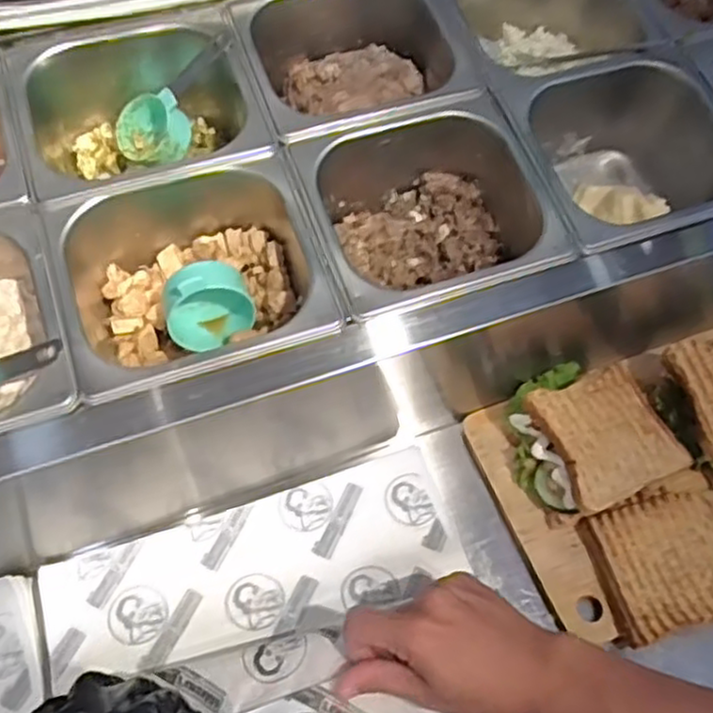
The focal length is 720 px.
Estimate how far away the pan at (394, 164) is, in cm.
55.6
